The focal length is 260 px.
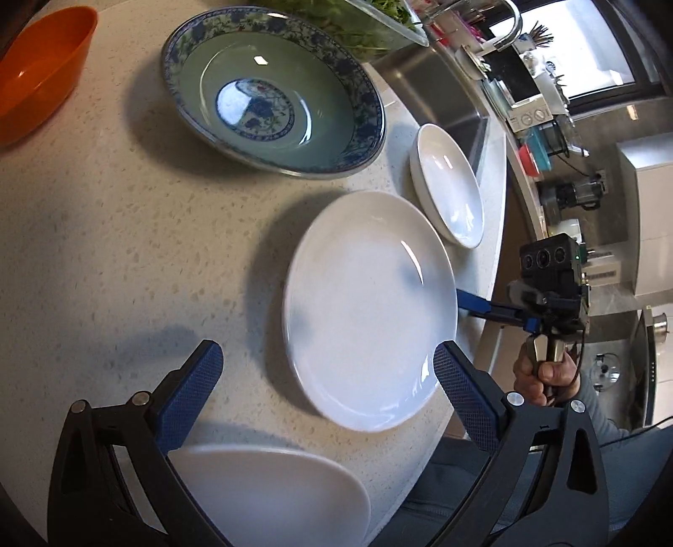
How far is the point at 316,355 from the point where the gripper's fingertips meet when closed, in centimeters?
4.2

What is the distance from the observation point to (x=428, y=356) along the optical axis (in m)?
0.232

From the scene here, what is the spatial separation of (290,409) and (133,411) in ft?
0.377

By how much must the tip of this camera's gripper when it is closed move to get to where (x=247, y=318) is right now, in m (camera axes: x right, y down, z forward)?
(-0.049, -0.009, 0.017)

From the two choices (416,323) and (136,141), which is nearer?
(136,141)

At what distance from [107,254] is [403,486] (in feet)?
1.121

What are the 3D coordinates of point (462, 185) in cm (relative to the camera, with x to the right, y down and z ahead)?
(18.1, -12.4, 31.5)

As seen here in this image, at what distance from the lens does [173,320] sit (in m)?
0.124

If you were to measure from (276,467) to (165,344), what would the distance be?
0.108m

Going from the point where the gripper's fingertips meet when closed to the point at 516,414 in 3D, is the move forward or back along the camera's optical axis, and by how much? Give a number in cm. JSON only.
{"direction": "back", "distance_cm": 7.5}

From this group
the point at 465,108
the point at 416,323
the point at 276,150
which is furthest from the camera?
the point at 465,108

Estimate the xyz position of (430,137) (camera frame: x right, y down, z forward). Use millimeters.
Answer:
(123, -171, 277)

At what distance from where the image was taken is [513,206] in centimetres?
112.0

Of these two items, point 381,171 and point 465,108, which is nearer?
point 381,171

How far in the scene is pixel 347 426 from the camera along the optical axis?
0.516ft

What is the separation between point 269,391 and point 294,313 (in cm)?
5.3

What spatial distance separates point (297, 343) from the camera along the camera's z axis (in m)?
0.159

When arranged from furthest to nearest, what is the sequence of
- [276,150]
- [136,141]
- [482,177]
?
[482,177] > [276,150] > [136,141]

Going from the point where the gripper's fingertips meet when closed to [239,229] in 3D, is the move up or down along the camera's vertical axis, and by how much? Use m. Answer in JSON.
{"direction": "up", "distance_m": 0.062}

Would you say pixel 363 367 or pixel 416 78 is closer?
pixel 363 367

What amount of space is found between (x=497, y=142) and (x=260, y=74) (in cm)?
89.0

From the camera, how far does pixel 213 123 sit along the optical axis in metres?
0.142

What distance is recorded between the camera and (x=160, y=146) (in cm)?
12.5

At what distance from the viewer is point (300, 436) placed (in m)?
0.156

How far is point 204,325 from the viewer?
0.134 metres

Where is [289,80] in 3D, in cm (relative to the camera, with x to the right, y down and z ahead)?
(-3.6, -16.8, 17.7)

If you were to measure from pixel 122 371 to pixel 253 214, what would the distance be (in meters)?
0.126
